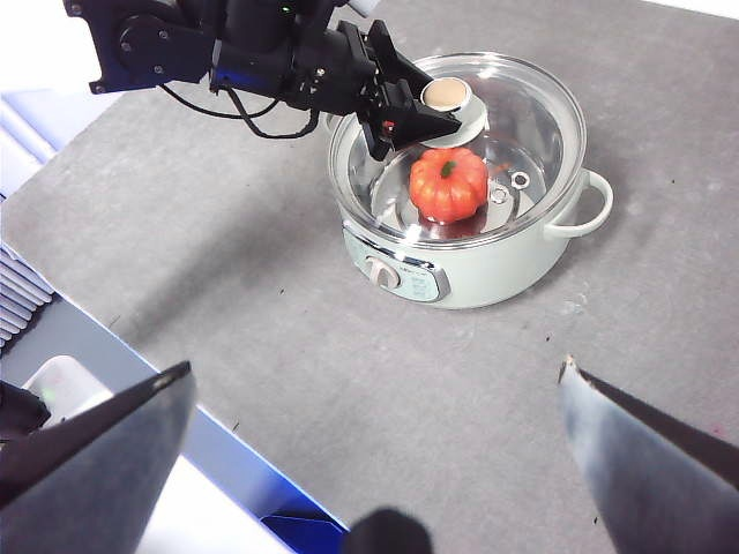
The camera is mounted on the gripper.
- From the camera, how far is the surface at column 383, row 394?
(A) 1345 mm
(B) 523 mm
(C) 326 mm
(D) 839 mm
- B
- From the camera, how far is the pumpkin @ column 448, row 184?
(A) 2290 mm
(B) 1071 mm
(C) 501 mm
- C
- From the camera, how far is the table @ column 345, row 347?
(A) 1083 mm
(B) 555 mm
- B
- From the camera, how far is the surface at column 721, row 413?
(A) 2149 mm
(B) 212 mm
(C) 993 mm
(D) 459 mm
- D
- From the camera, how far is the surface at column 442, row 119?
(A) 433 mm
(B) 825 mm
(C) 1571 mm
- A
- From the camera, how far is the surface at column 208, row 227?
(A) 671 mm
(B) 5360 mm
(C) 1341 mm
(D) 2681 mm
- A
